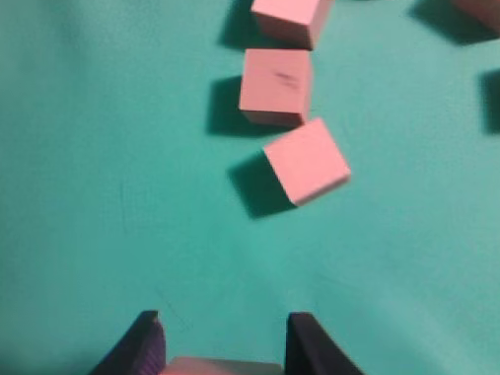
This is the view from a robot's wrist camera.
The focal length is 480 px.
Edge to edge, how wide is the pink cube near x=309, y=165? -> 3 centimeters
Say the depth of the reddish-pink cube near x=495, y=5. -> 22 centimeters
